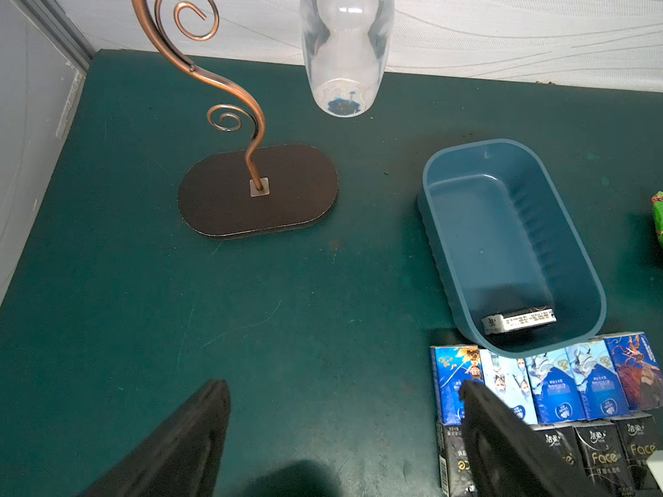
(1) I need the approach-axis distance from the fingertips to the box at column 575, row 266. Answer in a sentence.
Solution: Along the tool axis, the box at column 575, row 266 sits beyond the tool tip by 214 mm.
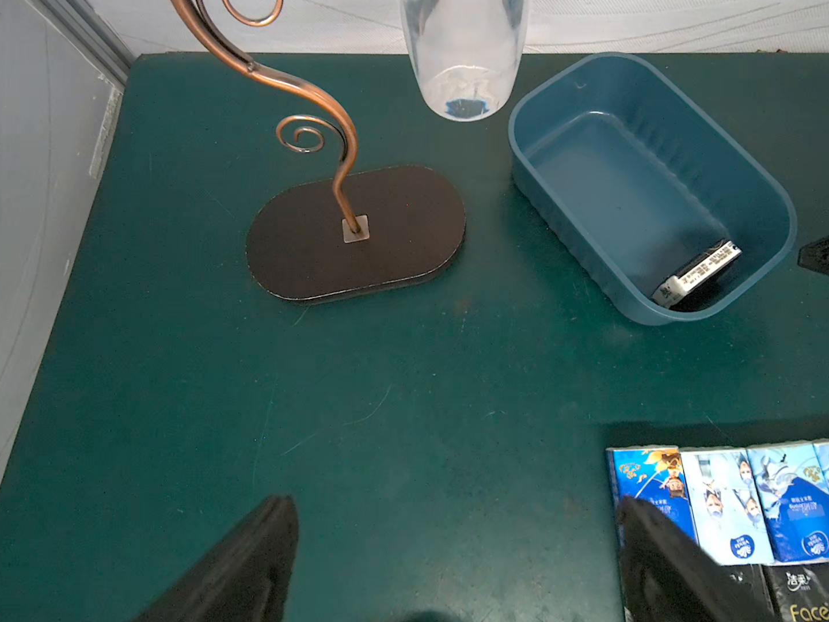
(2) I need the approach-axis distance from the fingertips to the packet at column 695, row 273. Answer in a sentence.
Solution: Along the tool axis, the packet at column 695, row 273 sits beyond the tool tip by 243 mm.
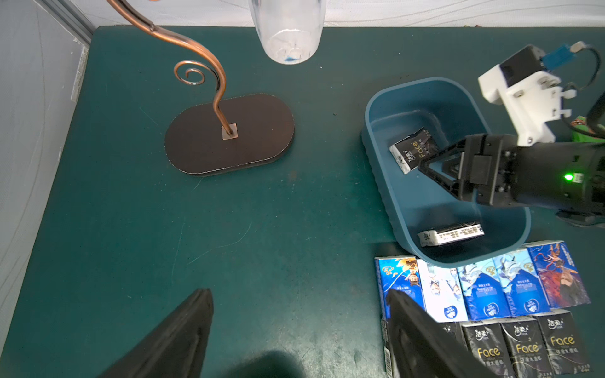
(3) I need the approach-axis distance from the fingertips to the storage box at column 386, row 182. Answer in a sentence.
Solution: Along the tool axis, the storage box at column 386, row 182 sits beyond the tool tip by 186 mm.
